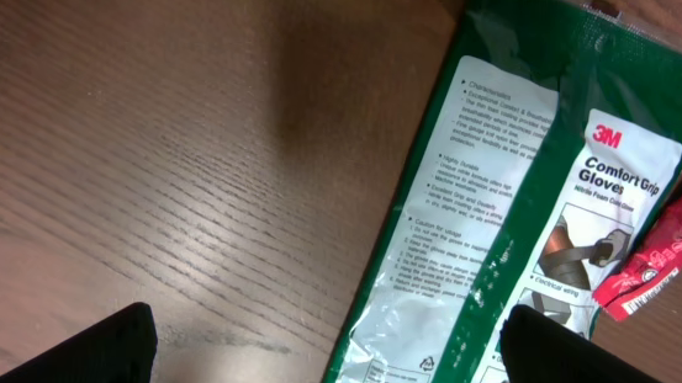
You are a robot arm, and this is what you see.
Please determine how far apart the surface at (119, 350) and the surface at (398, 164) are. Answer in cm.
approximately 14.9 centimeters

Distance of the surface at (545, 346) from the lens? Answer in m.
approximately 0.078 meters

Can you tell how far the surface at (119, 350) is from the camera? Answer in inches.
approximately 3.1 inches

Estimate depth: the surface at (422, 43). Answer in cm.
approximately 18.9 centimeters

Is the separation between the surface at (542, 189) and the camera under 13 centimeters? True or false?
false

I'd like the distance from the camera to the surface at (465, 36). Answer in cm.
approximately 18.4 centimeters

